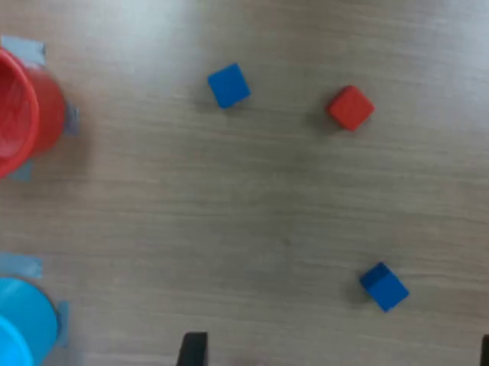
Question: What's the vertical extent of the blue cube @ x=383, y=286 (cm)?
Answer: 2.3

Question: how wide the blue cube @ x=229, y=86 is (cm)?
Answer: 2.4

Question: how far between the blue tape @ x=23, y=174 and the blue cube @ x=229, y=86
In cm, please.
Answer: 18.2

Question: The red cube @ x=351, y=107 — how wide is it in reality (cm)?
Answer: 2.8

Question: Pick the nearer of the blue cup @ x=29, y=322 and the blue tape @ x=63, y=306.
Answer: blue cup

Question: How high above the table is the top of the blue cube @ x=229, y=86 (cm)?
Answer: 2.6

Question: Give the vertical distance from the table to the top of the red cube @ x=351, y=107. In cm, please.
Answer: 2.6

